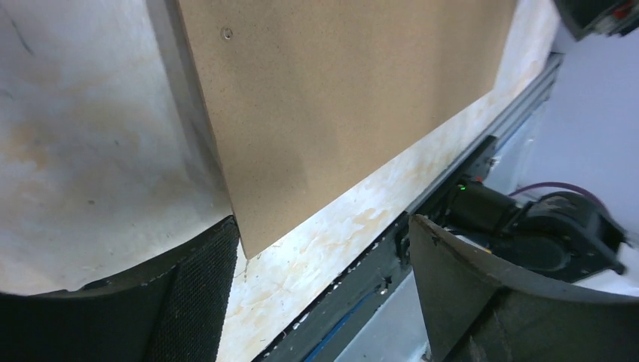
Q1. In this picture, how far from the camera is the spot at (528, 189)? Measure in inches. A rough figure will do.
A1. 26

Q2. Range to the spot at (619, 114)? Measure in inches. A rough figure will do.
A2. 19

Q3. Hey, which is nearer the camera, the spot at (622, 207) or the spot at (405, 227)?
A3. spot at (405, 227)

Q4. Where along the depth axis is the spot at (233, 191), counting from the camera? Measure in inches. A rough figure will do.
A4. 6

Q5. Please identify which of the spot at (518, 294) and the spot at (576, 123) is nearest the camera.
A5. spot at (518, 294)

